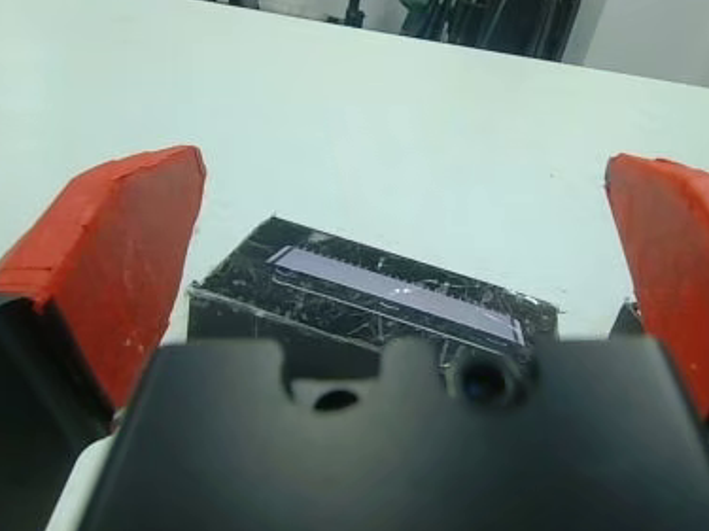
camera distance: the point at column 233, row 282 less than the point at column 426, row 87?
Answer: Yes.
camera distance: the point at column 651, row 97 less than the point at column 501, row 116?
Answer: No.
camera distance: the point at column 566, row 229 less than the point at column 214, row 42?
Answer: Yes.
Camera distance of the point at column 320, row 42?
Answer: I'd say 515 millimeters.
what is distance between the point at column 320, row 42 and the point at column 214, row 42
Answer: 104 millimeters
